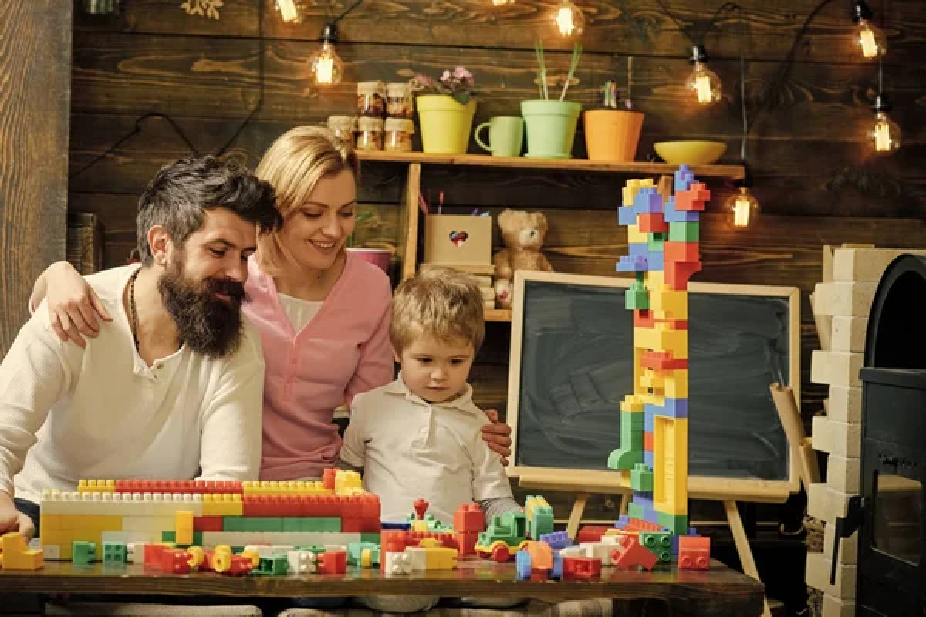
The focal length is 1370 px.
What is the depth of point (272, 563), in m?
1.830
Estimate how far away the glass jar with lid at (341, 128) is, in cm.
398.4
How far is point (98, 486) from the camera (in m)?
1.980
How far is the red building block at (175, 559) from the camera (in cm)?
181.6
